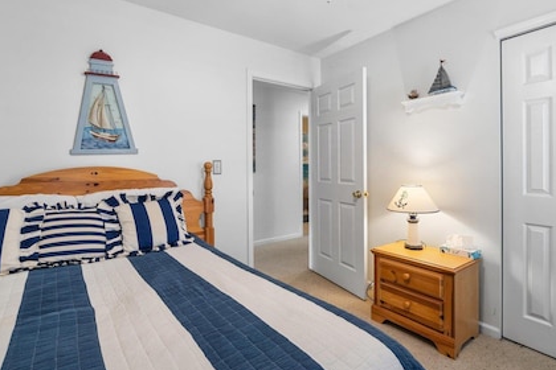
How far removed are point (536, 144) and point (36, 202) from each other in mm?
3098

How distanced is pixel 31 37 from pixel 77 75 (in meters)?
0.33

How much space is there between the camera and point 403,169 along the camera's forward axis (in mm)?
2716

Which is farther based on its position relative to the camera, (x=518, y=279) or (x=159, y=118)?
(x=159, y=118)

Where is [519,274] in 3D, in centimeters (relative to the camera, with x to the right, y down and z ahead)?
(160, 58, 208)

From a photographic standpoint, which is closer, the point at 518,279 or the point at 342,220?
the point at 518,279

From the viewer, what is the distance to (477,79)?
2.18m

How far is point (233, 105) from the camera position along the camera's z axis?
9.67 feet

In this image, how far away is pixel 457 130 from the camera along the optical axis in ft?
7.57

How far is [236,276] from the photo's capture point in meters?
1.47

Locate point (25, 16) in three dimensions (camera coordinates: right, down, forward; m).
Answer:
(-1.64, -1.11, 2.01)

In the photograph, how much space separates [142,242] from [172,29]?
1.78 m

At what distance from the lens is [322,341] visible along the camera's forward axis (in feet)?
3.10

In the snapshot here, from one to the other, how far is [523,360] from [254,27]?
3133mm

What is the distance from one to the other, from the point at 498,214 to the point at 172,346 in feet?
7.19

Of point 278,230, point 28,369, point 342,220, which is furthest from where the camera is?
point 278,230

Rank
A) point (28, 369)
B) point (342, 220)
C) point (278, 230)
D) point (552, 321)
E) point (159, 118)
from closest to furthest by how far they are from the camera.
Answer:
point (28, 369) → point (552, 321) → point (159, 118) → point (342, 220) → point (278, 230)

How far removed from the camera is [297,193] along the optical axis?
16.8 feet

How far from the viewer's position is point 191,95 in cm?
271

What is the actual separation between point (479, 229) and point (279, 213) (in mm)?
3045

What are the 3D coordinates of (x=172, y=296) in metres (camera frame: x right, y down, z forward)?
(-0.41, 0.43, 1.28)

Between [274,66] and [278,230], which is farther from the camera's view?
[278,230]

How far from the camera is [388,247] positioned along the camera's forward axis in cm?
245
